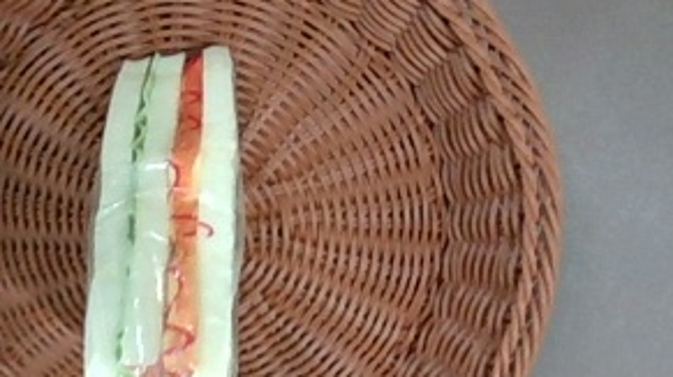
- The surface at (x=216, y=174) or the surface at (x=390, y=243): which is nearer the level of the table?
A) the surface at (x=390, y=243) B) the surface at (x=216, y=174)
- A)
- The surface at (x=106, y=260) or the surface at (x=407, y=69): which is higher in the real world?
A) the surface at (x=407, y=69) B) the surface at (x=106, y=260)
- B)
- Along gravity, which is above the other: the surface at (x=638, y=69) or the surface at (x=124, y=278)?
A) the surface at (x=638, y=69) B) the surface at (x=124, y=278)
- B)
